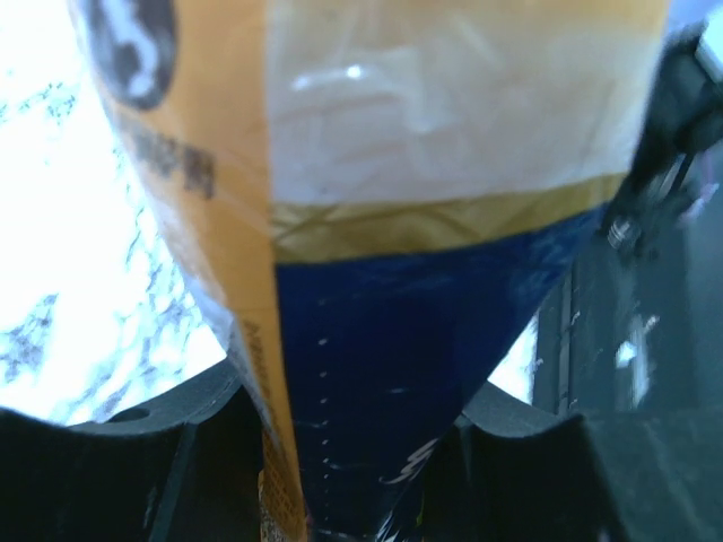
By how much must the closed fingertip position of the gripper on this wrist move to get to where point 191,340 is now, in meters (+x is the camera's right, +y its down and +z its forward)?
(-0.123, 0.029, 0.180)

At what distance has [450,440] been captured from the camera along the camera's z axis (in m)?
0.069

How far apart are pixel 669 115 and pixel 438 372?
1.436 feet

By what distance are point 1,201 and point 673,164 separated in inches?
23.90

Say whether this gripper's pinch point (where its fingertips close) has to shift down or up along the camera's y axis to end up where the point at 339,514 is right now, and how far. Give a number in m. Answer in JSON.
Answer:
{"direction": "down", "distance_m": 0.026}

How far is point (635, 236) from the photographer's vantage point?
1.478 ft

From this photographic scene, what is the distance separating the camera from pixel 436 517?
0.271ft

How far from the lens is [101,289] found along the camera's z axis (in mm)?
331

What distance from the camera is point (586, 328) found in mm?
404

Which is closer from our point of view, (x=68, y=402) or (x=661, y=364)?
(x=68, y=402)

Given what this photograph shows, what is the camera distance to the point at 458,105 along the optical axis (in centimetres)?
4.4

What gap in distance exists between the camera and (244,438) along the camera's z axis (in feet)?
0.311

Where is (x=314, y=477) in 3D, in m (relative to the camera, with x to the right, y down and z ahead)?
(-0.008, 0.034, 0.074)

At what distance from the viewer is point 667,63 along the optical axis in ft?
1.220

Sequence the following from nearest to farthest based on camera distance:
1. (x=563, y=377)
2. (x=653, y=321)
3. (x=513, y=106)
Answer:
(x=513, y=106) < (x=563, y=377) < (x=653, y=321)

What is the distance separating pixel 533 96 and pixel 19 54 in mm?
519

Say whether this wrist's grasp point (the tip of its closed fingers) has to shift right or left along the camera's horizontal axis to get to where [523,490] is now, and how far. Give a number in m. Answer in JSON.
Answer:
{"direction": "right", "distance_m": 0.024}

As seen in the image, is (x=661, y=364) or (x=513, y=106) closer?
(x=513, y=106)

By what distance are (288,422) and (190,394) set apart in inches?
1.24

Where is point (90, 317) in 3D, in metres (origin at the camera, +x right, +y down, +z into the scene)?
(-0.201, 0.030, 0.322)

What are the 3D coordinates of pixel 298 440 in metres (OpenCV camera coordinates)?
(-0.010, 0.025, 0.068)

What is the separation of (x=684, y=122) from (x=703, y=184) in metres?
0.173

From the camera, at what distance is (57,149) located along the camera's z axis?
36.9 cm

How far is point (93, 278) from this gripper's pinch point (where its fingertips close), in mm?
272

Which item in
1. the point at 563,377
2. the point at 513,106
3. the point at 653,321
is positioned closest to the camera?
the point at 513,106

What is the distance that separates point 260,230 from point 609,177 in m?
0.041

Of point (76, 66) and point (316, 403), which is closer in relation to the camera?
point (316, 403)
